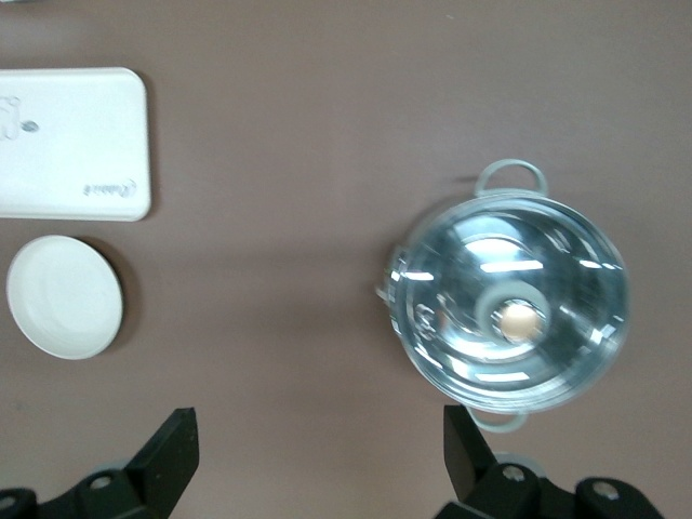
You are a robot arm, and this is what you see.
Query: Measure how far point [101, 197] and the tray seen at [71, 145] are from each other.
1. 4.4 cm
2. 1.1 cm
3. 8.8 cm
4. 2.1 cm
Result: 3. 8.8 cm
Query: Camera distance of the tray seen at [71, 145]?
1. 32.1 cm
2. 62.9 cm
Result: 2. 62.9 cm
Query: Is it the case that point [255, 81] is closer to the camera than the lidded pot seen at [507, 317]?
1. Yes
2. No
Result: 2. No
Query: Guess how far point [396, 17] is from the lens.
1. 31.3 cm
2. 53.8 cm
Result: 2. 53.8 cm
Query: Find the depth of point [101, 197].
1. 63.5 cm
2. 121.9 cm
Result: 1. 63.5 cm
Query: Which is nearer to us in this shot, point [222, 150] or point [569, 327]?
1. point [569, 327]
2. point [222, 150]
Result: 1. point [569, 327]
